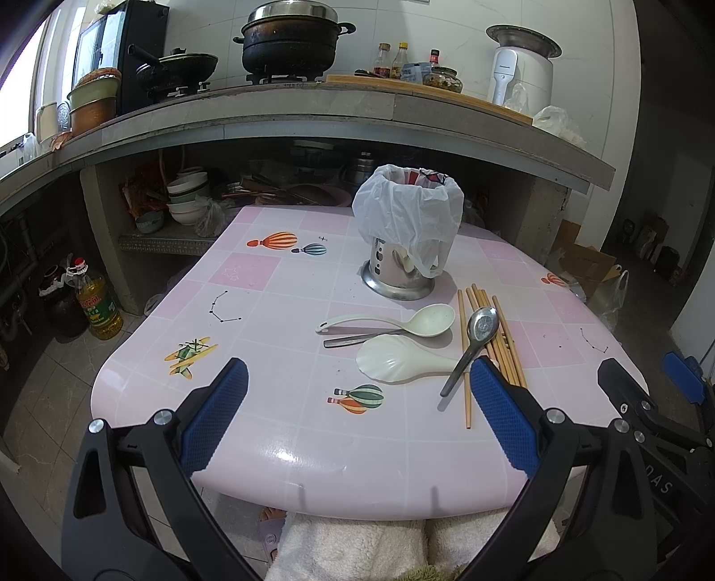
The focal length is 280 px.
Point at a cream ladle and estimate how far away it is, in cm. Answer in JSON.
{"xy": [433, 319], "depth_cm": 34.5}
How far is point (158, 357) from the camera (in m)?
0.258
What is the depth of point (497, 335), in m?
0.347
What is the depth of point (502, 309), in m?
0.403
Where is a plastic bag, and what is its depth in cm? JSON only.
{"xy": [410, 208], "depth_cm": 31.7}
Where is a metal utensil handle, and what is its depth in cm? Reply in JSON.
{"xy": [475, 347], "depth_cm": 32.1}
